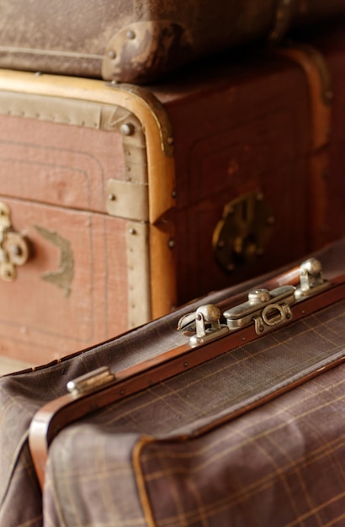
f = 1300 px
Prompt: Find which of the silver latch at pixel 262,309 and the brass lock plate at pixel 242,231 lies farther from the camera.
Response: The brass lock plate is more distant.

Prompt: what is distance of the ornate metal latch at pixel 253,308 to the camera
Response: 123 centimeters from the camera.

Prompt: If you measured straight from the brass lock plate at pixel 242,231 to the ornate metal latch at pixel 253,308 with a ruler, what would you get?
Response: I'd say 31 centimeters.

